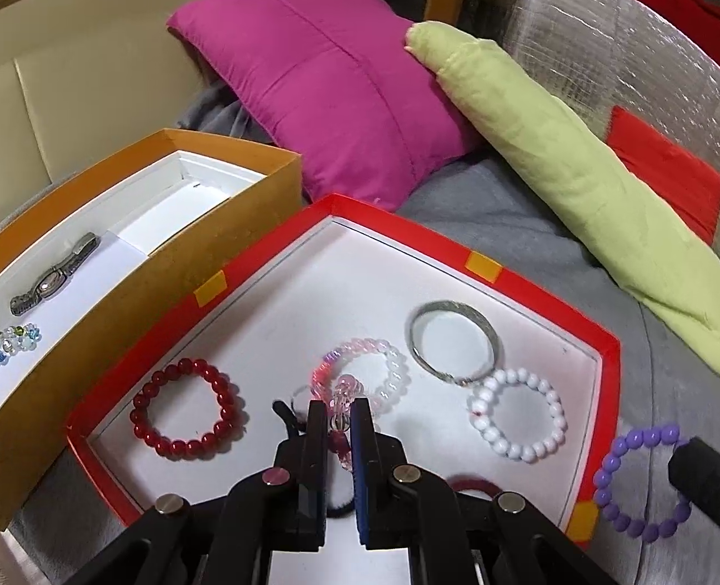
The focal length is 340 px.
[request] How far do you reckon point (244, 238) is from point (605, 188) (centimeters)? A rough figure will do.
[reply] Around 38 cm
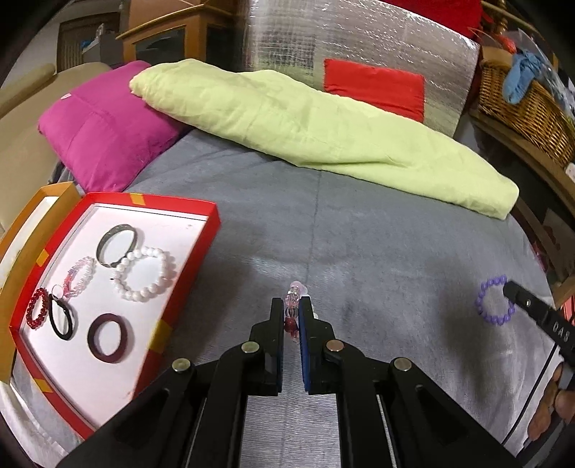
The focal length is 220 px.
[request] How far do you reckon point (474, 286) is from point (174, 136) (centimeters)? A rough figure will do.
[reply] Around 59 cm
